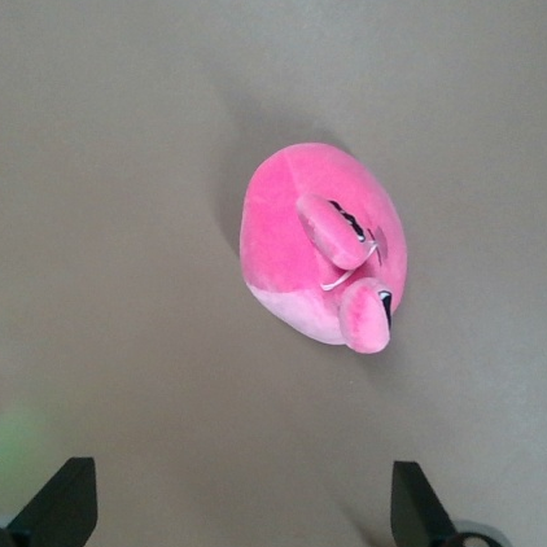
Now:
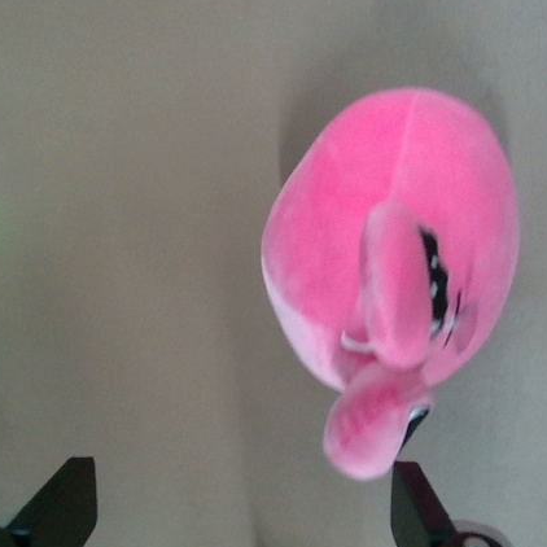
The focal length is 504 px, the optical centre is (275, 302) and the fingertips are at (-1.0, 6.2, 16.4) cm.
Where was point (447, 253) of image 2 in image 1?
[347, 208]
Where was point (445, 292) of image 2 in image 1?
[357, 224]
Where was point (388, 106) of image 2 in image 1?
[274, 162]
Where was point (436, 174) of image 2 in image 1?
[318, 177]
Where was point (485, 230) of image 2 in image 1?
[362, 192]
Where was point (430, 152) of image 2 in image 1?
[309, 169]
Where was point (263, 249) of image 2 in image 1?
[249, 279]
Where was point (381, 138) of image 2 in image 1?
[280, 178]
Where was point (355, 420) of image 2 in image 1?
[354, 313]
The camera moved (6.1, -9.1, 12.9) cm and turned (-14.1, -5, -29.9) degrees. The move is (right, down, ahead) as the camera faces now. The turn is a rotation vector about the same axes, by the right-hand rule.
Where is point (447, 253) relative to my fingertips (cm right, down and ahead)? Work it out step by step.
Match in image 1: (347, 208)
Lens distortion: small
Without the rotation = (347, 208) rotated by (14.1, 5, 29.9) degrees = (472, 140)
Parallax in y = 140 − 253 = -113 px
Pixels from centre = 140 − 302 = -162 px
Depth = (focal length × move down − pixels from centre × move ahead) ÷ parallax = (504 × (-9.1) − (-162) × 12.9) ÷ (-113) = (-4586.4 − (-2089.8)) ÷ (-113) = -2496.6 ÷ (-113) = 22.1 cm
Right of the camera = (x − centre x) × depth ÷ focal length = (447 − 275) × 22.1 ÷ 504 = 7.5 cm
Down from the camera = (y − centre y) × depth ÷ focal length = (253 − 302) × 22.1 ÷ 504 = -2.1 cm
Offset = (right, down, depth) − fingertips = (7.5, -2.1, 22.1) − (-1.0, 6.2, 16.4) = (8.5, -8.3, 5.7) cm
Is that point where the fingertips would close? no
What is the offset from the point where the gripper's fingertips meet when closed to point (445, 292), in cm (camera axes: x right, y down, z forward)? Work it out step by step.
Match in image 1: (357, 224)
Lens distortion: small
Without the rotation = (357, 224) rotated by (14.1, 5, 29.9) degrees = (471, 161)
Parallax in y = 161 − 292 = -131 px
Pixels from centre = 161 − 302 = -141 px
Depth = (focal length × move down − pixels from centre × move ahead) ÷ parallax = (504 × (-9.1) − (-141) × 12.9) ÷ (-131) = (-4586.4 − (-1818.9)) ÷ (-131) = -2767.5 ÷ (-131) = 21.1 cm
Right of the camera = (x − centre x) × depth ÷ focal length = (445 − 275) × 21.1 ÷ 504 = 7.1 cm
Down from the camera = (y − centre y) × depth ÷ focal length = (292 − 302) × 21.1 ÷ 504 = -0.4 cm
Offset = (right, down, depth) − fingertips = (7.1, -0.4, 21.1) − (-1.0, 6.2, 16.4) = (8.1, -6.6, 4.7) cm
Is that point where the fingertips would close? no
